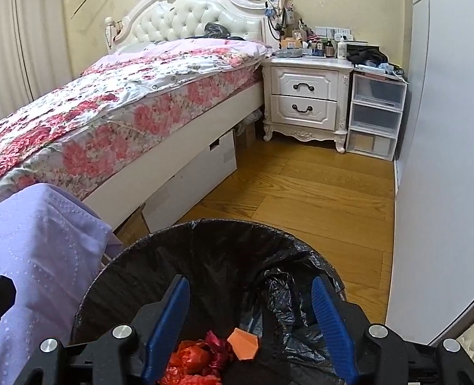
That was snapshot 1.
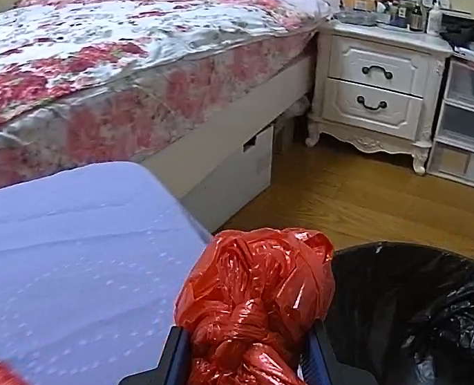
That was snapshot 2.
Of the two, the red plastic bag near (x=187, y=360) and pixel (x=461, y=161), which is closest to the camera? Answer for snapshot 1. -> The red plastic bag near (x=187, y=360).
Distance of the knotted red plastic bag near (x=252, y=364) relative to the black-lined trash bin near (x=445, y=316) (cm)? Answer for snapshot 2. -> 37.3 cm.
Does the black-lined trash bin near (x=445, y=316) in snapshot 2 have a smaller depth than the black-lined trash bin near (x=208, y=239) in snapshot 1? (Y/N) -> N.
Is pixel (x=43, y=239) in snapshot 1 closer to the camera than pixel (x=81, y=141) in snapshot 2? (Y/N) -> Y.
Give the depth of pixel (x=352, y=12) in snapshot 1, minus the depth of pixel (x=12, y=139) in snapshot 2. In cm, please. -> 80.3 cm.
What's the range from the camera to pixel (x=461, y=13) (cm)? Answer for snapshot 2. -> 157.4 cm.
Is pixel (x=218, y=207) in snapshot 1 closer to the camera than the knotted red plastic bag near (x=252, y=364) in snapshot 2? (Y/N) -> N.
